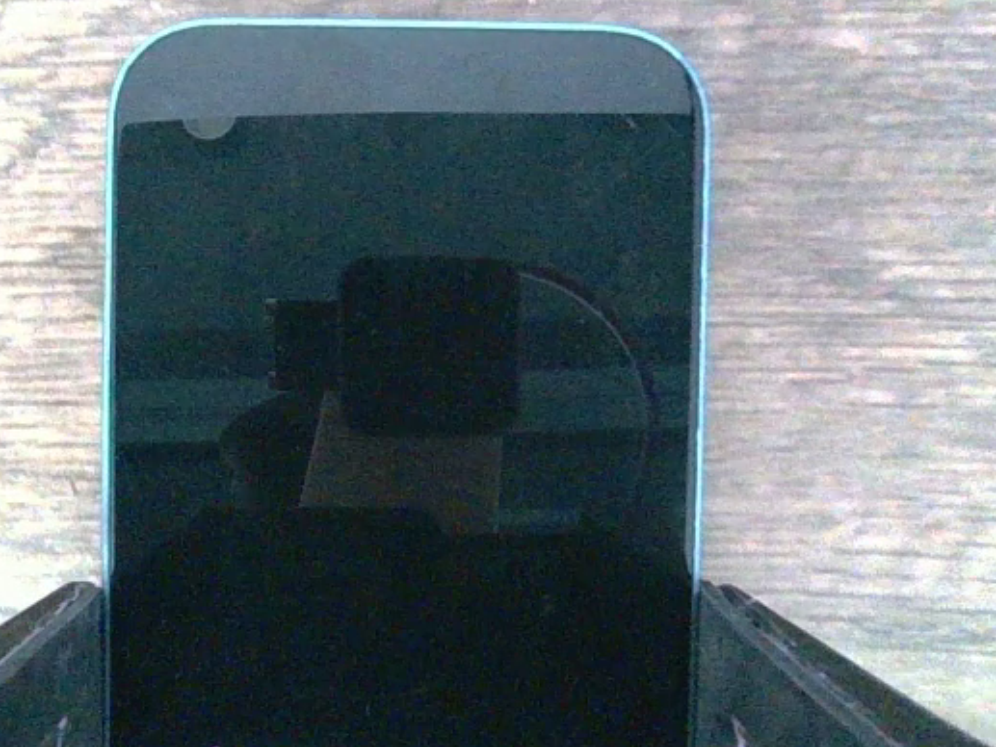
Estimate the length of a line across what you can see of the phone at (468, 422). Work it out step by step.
True size ~ 7.2 cm
Edge pixels: (105, 416), (702, 427)
Size in pixels = sqrt((702 - 105)**2 + (427 - 416)**2) = 597 px
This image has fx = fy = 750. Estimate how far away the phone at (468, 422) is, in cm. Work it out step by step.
Depth = focal length * true size / size in pixels = 750 * 7.2 / 597 = 9.0 cm
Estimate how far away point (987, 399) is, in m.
0.10
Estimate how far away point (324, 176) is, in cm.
8.9
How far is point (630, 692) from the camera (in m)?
0.09
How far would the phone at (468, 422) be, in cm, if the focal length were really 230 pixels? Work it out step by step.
Depth = focal length * true size / size in pixels = 230 * 7.2 / 597 = 2.8 cm
